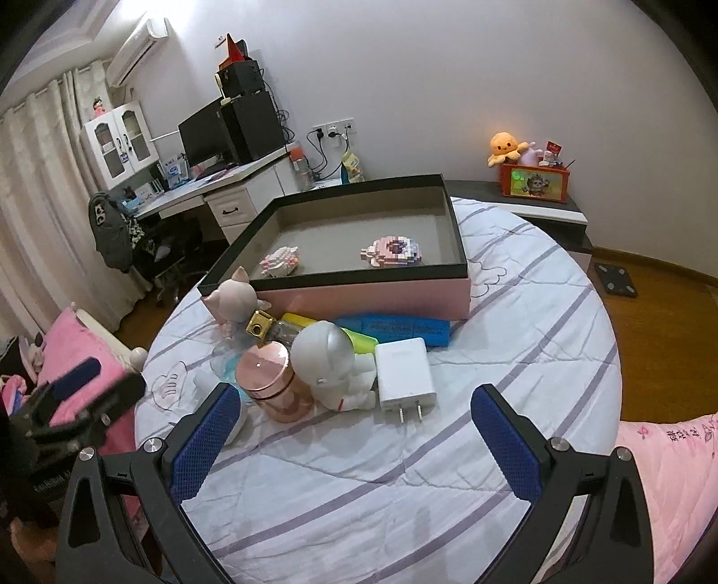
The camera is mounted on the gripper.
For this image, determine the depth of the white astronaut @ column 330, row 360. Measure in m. 0.17
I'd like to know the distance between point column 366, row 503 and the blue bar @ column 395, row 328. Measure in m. 0.14
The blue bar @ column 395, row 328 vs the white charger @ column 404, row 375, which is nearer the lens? white charger
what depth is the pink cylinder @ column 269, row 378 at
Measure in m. 0.17
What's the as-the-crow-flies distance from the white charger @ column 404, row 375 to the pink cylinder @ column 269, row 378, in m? 0.09
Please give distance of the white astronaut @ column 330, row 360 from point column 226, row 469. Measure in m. 0.12
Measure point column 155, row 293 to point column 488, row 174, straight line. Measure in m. 2.68
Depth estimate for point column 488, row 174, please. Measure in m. 1.16
